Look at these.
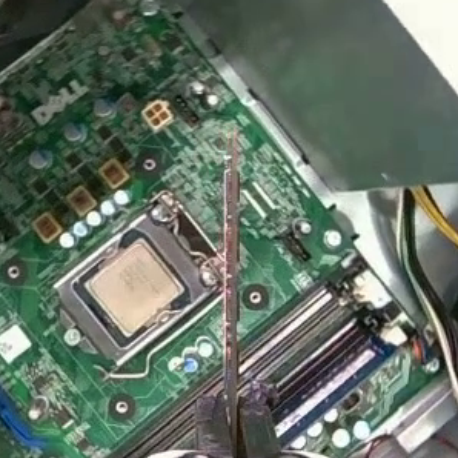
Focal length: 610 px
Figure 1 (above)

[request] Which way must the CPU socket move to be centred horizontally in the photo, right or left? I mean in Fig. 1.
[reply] Right
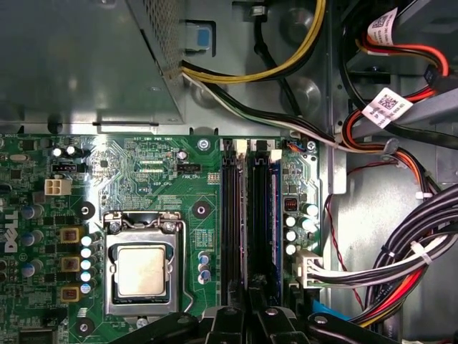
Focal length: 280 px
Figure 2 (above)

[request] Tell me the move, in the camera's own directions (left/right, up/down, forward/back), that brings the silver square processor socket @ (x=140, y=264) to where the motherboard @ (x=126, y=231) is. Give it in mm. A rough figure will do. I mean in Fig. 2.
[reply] 9 mm to the left, 21 mm up, 1 mm forward
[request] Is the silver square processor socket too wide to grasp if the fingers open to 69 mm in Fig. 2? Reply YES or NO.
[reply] NO
